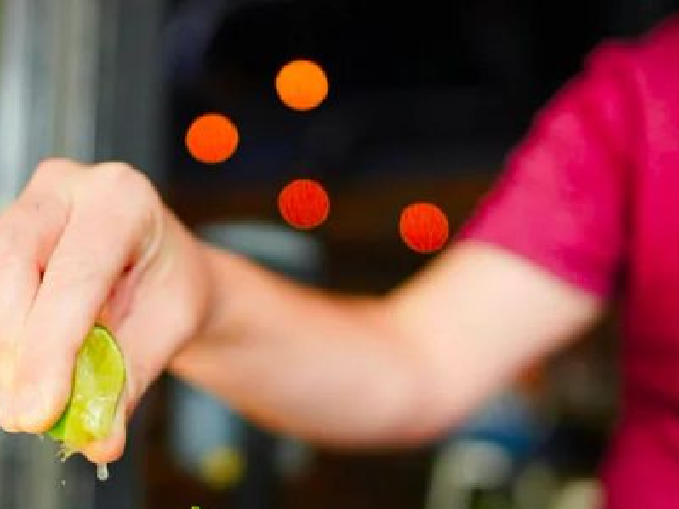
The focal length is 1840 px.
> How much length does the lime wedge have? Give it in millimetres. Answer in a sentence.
End to end, the lime wedge spans about 47 millimeters.
